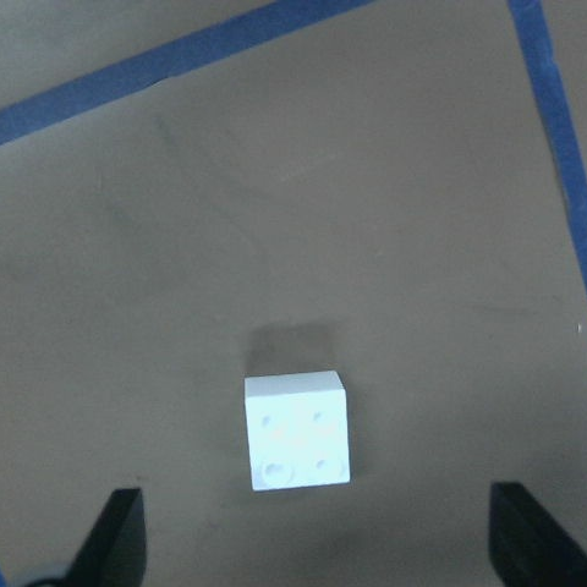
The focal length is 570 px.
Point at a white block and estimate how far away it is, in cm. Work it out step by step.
Pixel: (297, 415)
Opposite edges: (293, 375), (302, 486)
Size in the image = √((302 − 293)² + (486 − 375)²) = 111 px
True size ≈ 3.5 cm
Depth = focal length × true size / size in the image = 570 × 3.5 / 111 = 18.0 cm
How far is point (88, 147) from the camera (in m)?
0.18
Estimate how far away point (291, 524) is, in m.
0.20
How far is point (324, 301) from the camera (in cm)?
19.0
